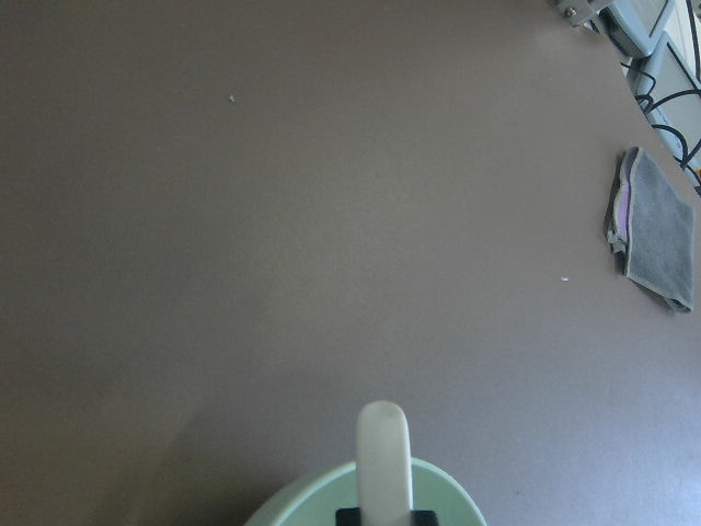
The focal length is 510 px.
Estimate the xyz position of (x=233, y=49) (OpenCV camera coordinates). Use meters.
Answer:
(-0.061, -0.113, 0.266)

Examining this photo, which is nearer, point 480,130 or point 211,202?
point 211,202

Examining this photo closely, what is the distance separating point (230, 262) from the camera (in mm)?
240

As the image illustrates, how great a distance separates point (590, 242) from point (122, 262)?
0.368 meters

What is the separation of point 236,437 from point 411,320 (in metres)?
0.120

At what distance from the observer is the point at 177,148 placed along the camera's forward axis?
237 mm

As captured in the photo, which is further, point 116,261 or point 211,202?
point 211,202

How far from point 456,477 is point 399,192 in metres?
0.170

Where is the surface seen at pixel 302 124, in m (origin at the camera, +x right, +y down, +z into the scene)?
(-0.027, -0.078, 0.281)

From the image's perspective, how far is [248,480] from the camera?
22.3 cm

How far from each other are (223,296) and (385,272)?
3.85 inches

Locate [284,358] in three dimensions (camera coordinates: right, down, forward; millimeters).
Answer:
(-32, 45, 245)

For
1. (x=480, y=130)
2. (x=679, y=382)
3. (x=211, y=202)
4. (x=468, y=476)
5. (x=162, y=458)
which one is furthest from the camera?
(x=679, y=382)

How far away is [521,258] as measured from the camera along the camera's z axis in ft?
1.211

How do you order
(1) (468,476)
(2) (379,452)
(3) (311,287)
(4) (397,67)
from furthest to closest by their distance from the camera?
(4) (397,67) > (1) (468,476) > (3) (311,287) > (2) (379,452)

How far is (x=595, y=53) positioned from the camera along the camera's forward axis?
0.513m

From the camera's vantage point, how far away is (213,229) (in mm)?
238

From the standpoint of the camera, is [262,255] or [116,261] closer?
[116,261]

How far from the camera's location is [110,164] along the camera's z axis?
21.8cm

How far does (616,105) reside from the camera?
20.28 inches

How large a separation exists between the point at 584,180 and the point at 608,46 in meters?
0.192

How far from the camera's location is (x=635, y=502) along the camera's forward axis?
0.385 meters

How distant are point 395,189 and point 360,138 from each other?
0.037 m
